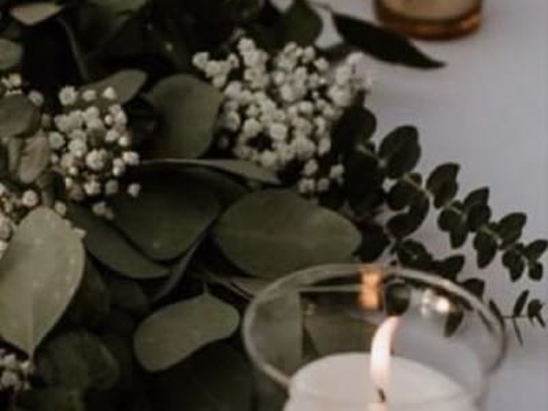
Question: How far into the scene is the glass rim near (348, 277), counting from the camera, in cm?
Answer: 114.2

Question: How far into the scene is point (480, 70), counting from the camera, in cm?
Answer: 148.6

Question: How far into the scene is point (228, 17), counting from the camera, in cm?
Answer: 139.8

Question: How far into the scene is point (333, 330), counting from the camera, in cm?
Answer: 114.0

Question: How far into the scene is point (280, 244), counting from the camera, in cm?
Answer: 124.2

